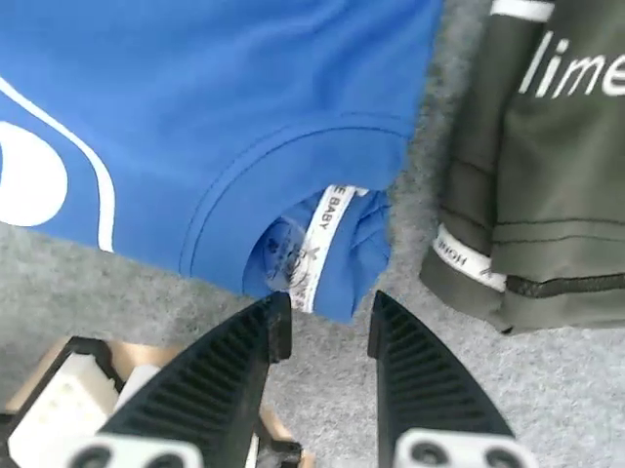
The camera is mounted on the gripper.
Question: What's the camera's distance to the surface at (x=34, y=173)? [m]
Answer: 0.157 meters

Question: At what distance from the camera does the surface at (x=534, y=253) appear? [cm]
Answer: 15.1 centimeters

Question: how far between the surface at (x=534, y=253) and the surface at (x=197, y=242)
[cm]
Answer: 12.0 centimeters

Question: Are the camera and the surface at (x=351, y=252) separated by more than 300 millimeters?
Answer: No

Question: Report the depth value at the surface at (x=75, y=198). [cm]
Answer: 16.1 centimeters

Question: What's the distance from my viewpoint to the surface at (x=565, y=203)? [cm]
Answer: 15.3 centimeters

